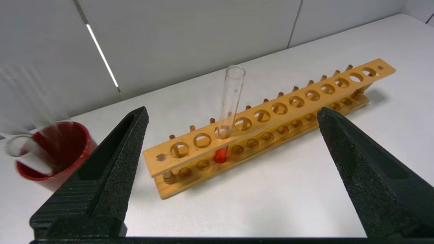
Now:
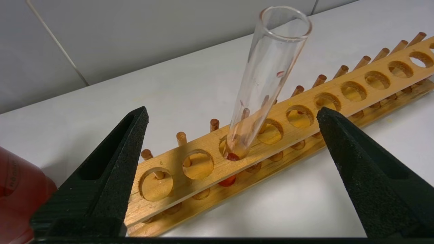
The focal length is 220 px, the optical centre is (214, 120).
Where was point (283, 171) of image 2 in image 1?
[259, 156]
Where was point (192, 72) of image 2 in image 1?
[197, 90]
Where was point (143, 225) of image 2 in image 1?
[166, 185]
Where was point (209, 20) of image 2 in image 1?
[210, 54]
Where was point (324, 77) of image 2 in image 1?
[282, 93]
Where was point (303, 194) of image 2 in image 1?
[271, 170]
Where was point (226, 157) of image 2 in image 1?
[218, 137]
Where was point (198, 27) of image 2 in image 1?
[203, 59]
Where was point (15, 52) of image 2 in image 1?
[84, 77]
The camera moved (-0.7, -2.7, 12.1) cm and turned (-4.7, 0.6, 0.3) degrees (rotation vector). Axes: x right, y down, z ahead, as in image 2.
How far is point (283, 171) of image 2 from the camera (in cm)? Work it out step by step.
Same point in image 1: (259, 156)
Lens distortion: small
Corrected for the turn = (259, 156) rotated by (4.7, -0.6, -0.3) degrees = (256, 137)
Parallax in y = 137 - 171 = -34 px
Pixels from centre = 137 - 120 = 17 px
Depth = (focal length * move down - pixels from centre * move ahead) / parallax = (220 * (-2.7) - 17 * 12.1) / (-34) = (-594 - 205.7) / (-34) = -799.7 / (-34) = 23.5 cm
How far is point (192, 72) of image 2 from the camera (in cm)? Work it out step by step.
Same point in image 1: (197, 90)
Lens distortion: small
Corrected for the turn = (197, 90) rotated by (4.7, -0.6, -0.3) degrees = (194, 71)
Parallax in x = 194 - 192 = 2 px, too small to triangulate
Depth ≈ 31.6 cm
